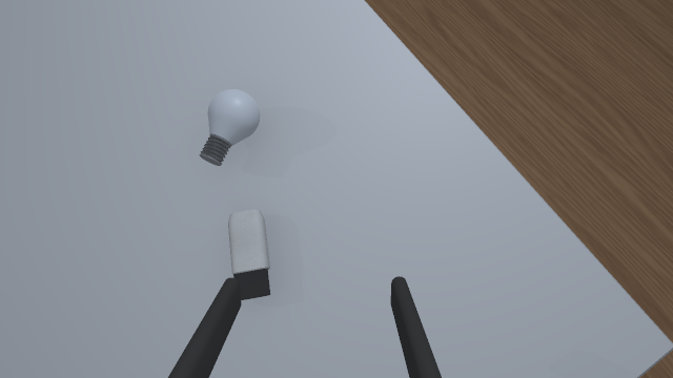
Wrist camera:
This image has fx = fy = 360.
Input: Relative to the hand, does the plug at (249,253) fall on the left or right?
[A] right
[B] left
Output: B
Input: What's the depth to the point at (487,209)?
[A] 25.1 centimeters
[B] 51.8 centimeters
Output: A
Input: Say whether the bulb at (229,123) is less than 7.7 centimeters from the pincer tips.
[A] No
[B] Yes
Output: A
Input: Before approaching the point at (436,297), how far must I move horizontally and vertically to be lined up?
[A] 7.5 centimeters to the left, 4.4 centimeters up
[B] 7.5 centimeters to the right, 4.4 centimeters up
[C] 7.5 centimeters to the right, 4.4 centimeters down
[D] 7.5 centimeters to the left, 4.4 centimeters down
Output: C
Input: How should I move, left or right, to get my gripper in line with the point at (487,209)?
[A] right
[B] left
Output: A
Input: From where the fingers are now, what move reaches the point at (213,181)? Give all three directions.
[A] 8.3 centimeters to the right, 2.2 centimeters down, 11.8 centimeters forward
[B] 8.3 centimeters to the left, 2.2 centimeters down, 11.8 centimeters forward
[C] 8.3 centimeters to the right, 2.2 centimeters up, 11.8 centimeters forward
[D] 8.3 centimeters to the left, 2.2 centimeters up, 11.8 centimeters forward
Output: D
